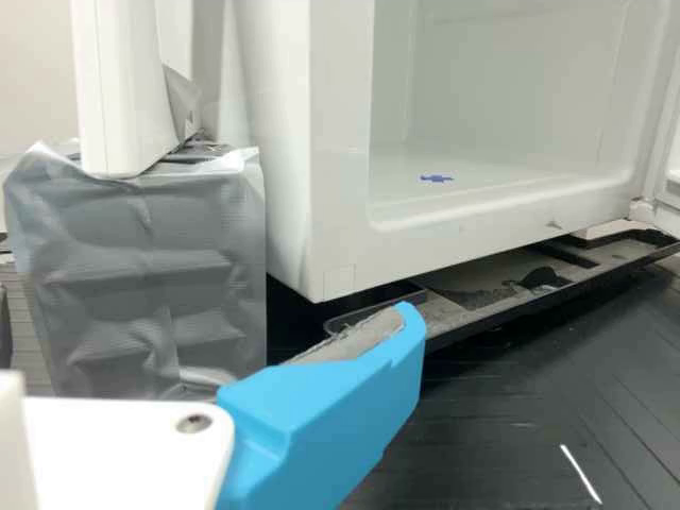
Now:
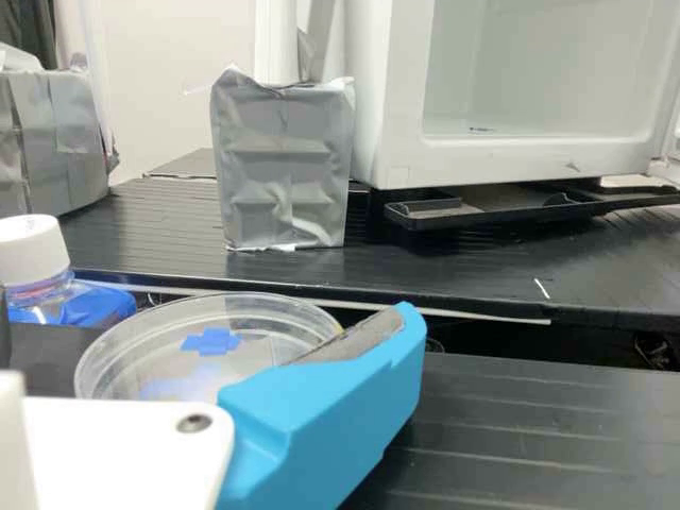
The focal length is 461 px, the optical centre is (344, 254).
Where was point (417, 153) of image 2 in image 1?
[364, 244]
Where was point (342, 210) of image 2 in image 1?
[260, 343]
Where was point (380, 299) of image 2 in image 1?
out of view
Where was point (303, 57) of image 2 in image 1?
[178, 109]
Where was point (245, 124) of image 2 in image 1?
[77, 239]
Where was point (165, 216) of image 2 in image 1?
out of view
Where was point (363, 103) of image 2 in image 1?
[279, 178]
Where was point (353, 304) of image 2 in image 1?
out of view
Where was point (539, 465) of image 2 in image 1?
out of view
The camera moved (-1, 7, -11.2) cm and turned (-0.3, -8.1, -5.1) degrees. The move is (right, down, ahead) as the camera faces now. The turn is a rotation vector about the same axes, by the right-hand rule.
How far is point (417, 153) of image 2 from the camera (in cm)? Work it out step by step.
In image 1: (364, 244)
Lens distortion: small
With the camera's turn undone = (364, 244) rotated by (0.3, 8.1, 5.1) degrees = (431, 246)
Shift in y = 246 - 153 = 93 px
Pixels from centre = 246 - 254 = -8 px
Depth = (focal length * move down - pixels from centre * move ahead) / shift = (461 * 7 - (-8) * (-11.2)) / 93 = (3227 - 89.6) / 93 = 3137.4 / 93 = 33.7 cm
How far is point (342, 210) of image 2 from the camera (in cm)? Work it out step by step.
In image 1: (260, 343)
Lens distortion: small
With the camera's turn undone = (260, 343) rotated by (0.3, 8.1, 5.1) degrees = (319, 334)
Shift in y = 334 - 210 = 124 px
Pixels from centre = 334 - 254 = 80 px
Depth = (focal length * move down - pixels from centre * move ahead) / shift = (461 * 7 - 80 * (-11.2)) / 124 = (3227 - (-896)) / 124 = 4123 / 124 = 33.2 cm
